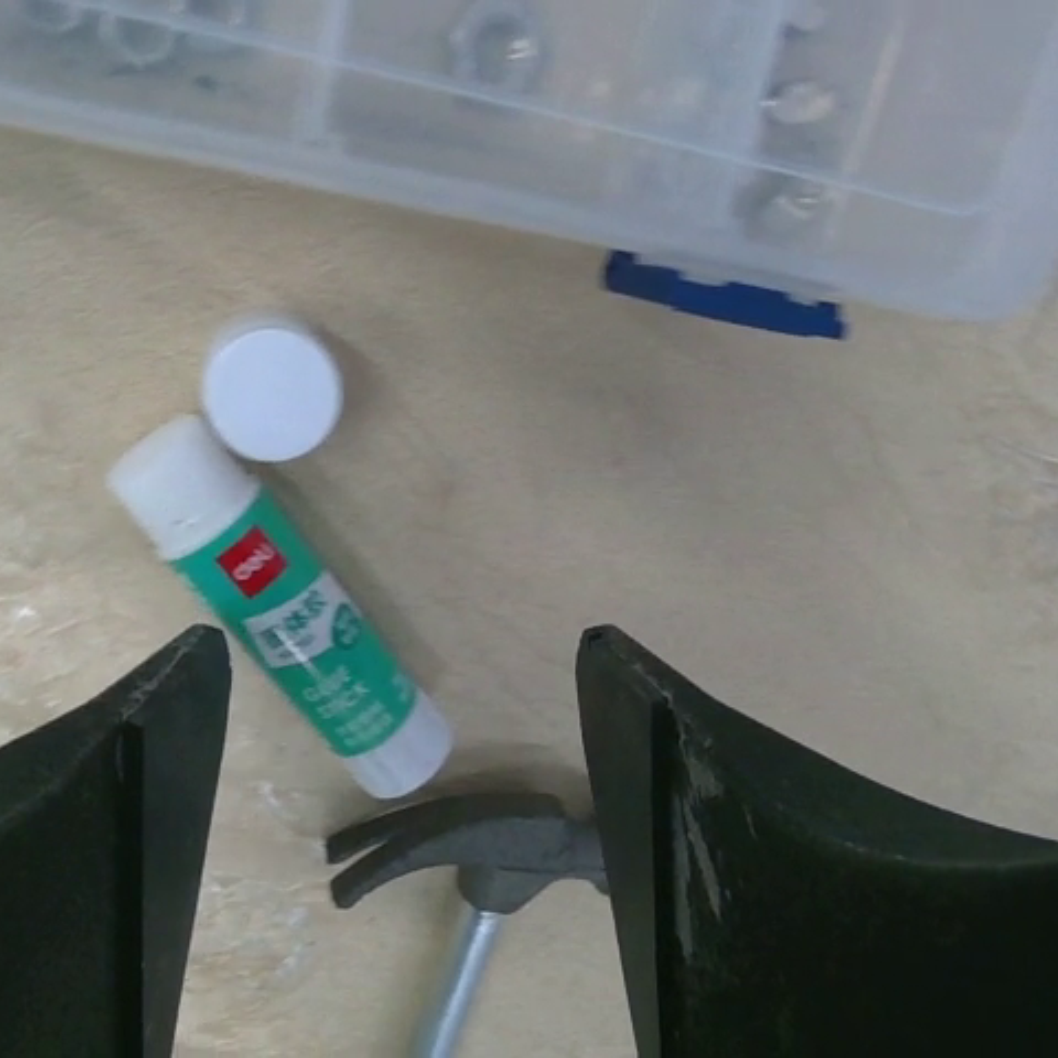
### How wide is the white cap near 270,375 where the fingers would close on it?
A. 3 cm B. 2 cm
B

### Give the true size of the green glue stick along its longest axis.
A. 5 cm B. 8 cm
B

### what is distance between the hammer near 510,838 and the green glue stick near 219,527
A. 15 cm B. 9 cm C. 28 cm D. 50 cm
B

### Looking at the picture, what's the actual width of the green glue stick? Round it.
2 cm

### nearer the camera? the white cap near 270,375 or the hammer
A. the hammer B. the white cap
B

